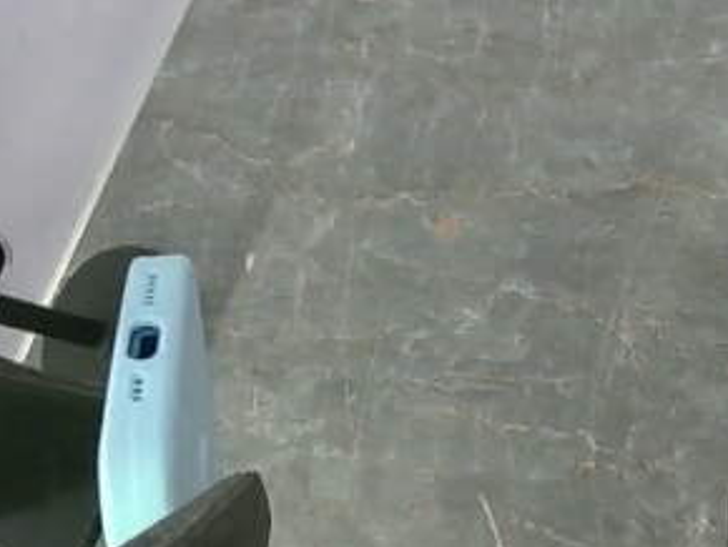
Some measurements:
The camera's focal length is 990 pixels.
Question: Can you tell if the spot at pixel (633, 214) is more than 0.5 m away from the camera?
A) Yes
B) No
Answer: B

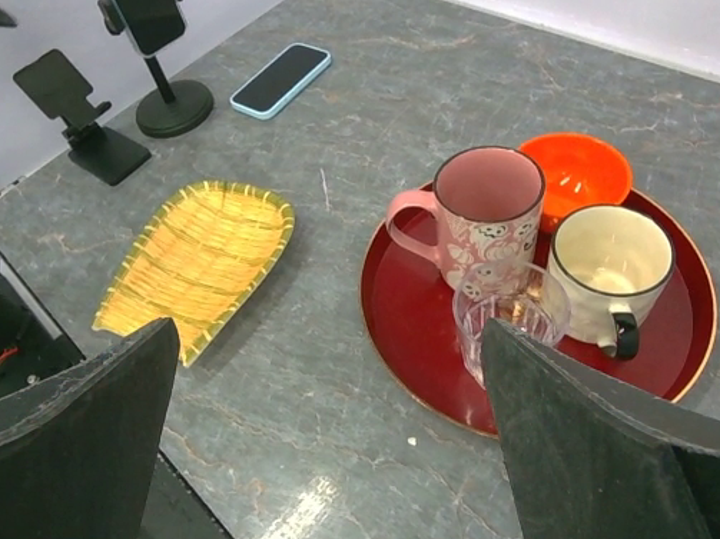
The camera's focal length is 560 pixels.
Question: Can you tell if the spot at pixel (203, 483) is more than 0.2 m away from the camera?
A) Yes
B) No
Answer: A

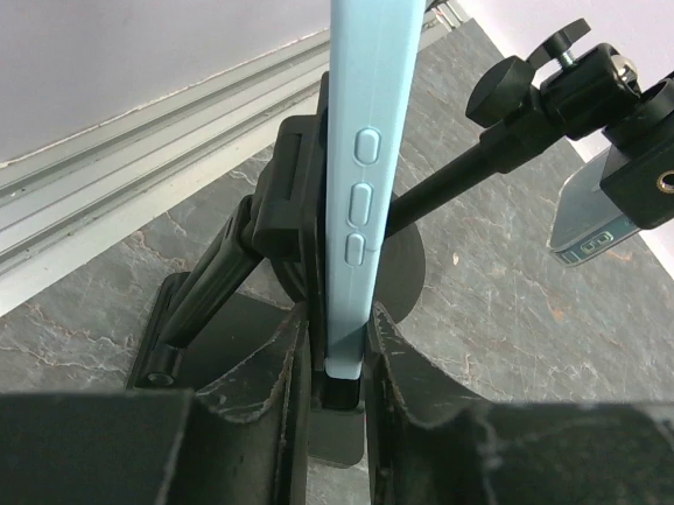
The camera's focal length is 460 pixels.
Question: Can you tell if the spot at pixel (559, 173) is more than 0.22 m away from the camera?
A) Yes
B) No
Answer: A

